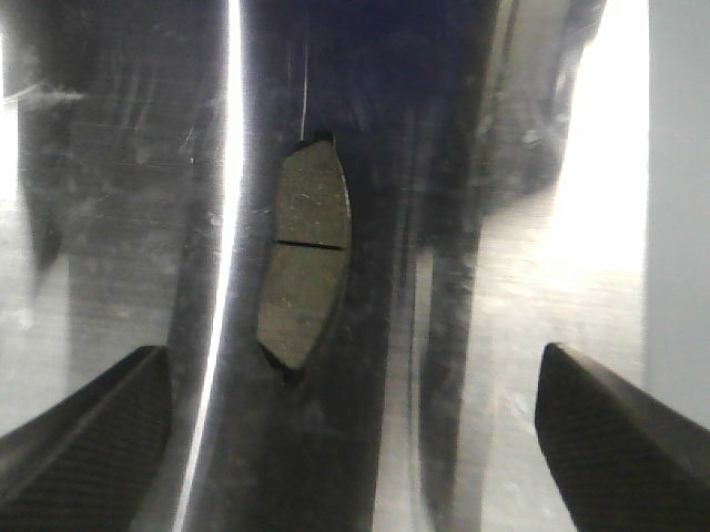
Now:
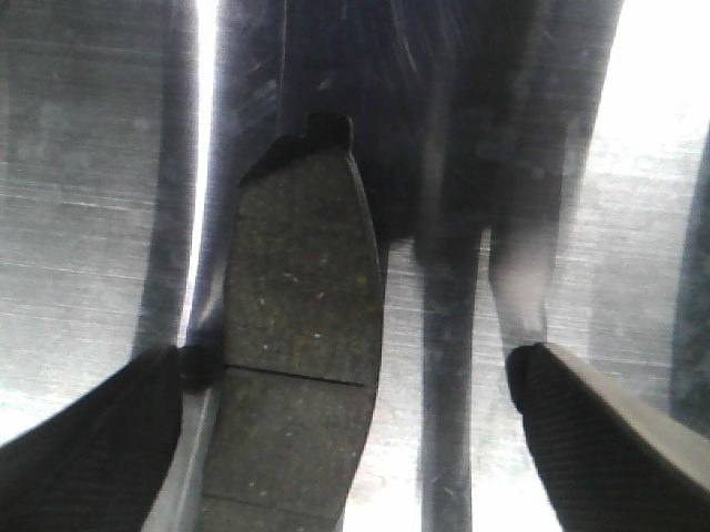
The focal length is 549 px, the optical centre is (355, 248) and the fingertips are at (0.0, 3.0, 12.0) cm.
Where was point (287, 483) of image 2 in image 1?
[302, 298]
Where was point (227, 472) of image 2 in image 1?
[272, 294]
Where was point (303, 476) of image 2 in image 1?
[309, 293]
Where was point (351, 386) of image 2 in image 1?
[333, 247]
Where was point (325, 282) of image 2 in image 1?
[321, 197]
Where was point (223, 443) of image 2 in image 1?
[270, 279]
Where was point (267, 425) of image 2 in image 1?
[292, 268]
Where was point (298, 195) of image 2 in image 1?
[309, 159]
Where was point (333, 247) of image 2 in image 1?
[324, 181]
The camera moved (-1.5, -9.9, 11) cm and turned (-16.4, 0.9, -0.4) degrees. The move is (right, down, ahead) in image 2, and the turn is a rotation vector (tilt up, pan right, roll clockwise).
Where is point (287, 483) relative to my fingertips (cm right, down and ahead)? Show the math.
In image 1: (302, 298)
Lens distortion: small
Without the rotation = (302, 298) rotated by (16.4, -0.9, 0.4) degrees = (293, 139)
Shift in y = 139 - 483 = -344 px
Pixels from centre = 139 - 248 = -109 px
Depth = (focal length · move down - pixels from centre · move ahead) / shift = (549 · (-9.9) - (-109) · 11) / (-344) = (-5435.1 - (-1199)) / (-344) = -4236.1 / (-344) = 12.3 cm
Right of the camera = (x - centre x) · depth / focal length = (287 - 355) · 12.3 / 549 = -1.5 cm
Down from the camera = (y - centre y) · depth / focal length = (483 - 248) · 12.3 / 549 = 5.3 cm
From the fingertips = (right, down, depth) - fingertips = (-1.5, 5.3, 12.3) - (0.0, 3.0, 12.0) = (-1.5, 2.3, 0.3) cm
Between the fingers? no
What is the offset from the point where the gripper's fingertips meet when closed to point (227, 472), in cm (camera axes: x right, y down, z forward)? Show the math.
In image 1: (272, 294)
Lens distortion: small
Without the rotation = (272, 294) rotated by (16.4, -0.9, 0.4) degrees = (262, 134)
Shift in y = 134 - 472 = -338 px
Pixels from centre = 134 - 248 = -114 px
Depth = (focal length · move down - pixels from centre · move ahead) / shift = (549 · (-9.9) - (-114) · 11) / (-338) = (-5435.1 - (-1254)) / (-338) = -4181.1 / (-338) = 12.4 cm
Right of the camera = (x - centre x) · depth / focal length = (227 - 355) · 12.4 / 549 = -2.9 cm
Down from the camera = (y - centre y) · depth / focal length = (472 - 248) · 12.4 / 549 = 5.1 cm
From the fingertips = (right, down, depth) - fingertips = (-2.9, 5.1, 12.4) - (0.0, 3.0, 12.0) = (-2.9, 2.1, 0.4) cm
Between the fingers? no
